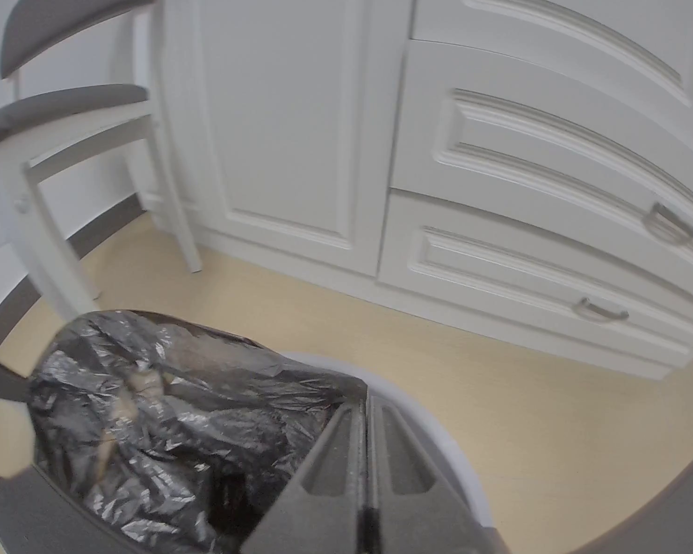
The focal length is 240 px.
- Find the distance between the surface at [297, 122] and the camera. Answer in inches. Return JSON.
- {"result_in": 12.1}
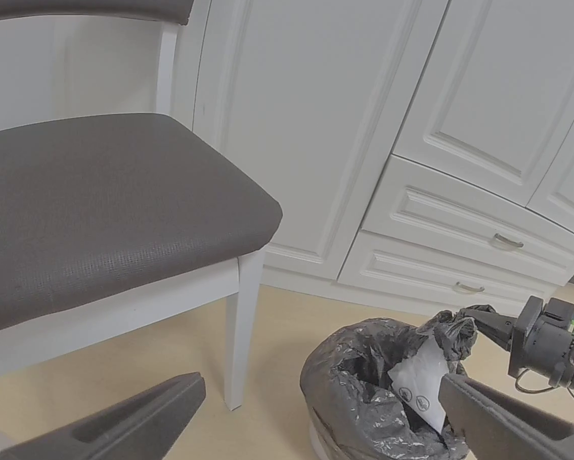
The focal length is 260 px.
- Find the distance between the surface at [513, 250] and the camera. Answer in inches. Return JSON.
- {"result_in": 21.5}
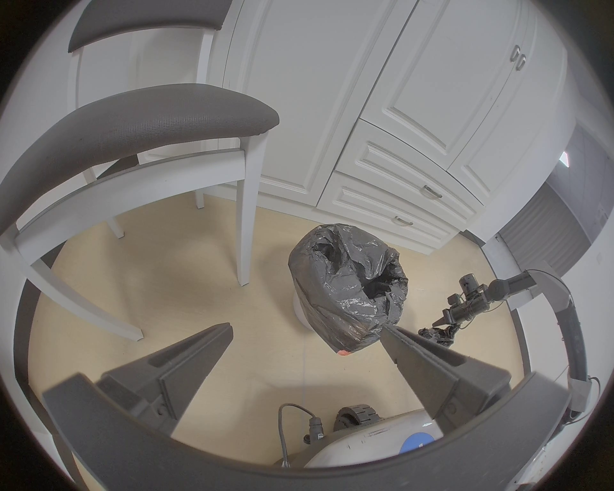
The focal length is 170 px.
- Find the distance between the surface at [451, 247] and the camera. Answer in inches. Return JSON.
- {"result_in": 45.0}
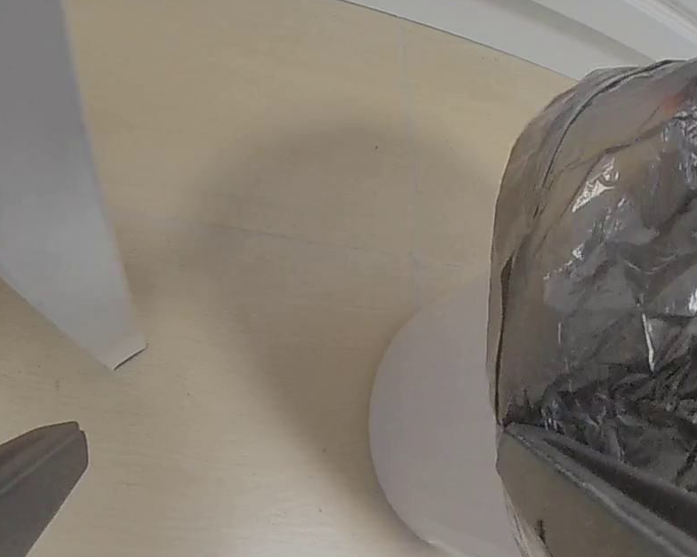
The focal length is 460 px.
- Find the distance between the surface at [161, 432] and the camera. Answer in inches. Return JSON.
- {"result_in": 9.8}
